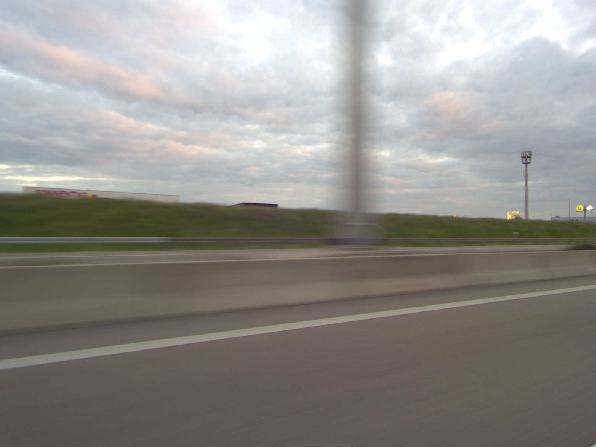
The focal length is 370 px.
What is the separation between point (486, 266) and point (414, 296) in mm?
2916

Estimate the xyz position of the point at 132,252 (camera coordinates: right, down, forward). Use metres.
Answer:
(-9.66, 1.64, 22.12)

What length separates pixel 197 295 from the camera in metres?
6.03

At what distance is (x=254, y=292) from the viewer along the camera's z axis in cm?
648

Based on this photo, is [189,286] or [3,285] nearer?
[3,285]

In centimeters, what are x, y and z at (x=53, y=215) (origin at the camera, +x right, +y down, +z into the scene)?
(-1614, -50, 2522)

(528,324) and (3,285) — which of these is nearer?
(3,285)

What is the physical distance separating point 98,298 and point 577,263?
13630 millimetres

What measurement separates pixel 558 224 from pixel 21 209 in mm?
70770

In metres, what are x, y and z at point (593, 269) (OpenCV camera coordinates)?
(10.10, 1.49, 11.98)

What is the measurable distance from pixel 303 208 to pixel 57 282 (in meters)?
31.4

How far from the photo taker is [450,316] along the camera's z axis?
628cm

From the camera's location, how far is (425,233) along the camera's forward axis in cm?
4056

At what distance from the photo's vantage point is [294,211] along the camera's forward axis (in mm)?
35588

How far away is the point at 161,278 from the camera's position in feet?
19.1

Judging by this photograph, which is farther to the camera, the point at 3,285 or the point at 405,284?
the point at 405,284

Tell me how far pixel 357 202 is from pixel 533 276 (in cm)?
598

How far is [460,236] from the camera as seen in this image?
4223cm

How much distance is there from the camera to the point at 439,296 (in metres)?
7.98

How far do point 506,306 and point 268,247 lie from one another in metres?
22.2

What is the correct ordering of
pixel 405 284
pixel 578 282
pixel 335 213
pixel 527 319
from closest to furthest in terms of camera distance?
pixel 527 319
pixel 405 284
pixel 578 282
pixel 335 213

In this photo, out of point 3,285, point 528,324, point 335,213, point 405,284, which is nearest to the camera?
point 3,285

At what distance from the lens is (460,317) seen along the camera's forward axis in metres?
6.22
